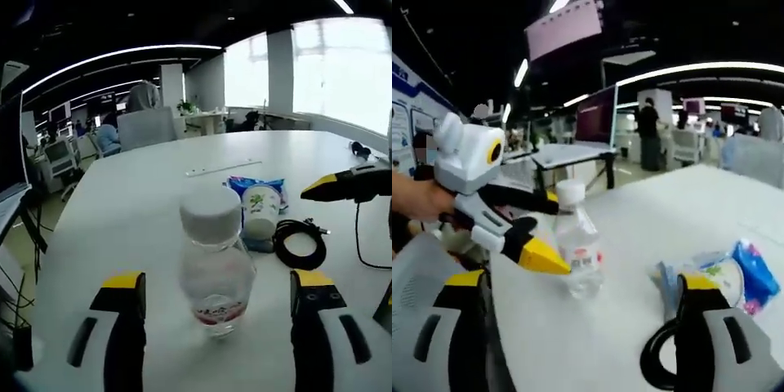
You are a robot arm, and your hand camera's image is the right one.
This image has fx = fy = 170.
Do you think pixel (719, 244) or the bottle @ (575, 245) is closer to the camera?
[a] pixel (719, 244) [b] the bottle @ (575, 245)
b
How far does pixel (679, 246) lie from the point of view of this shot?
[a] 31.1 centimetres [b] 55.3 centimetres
a
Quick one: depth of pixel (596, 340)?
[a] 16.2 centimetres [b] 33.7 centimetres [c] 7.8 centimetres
a
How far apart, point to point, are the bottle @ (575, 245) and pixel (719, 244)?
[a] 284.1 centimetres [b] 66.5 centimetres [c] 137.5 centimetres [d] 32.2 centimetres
d
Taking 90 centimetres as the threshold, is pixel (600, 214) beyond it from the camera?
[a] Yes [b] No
b
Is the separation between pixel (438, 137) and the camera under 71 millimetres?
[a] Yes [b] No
b
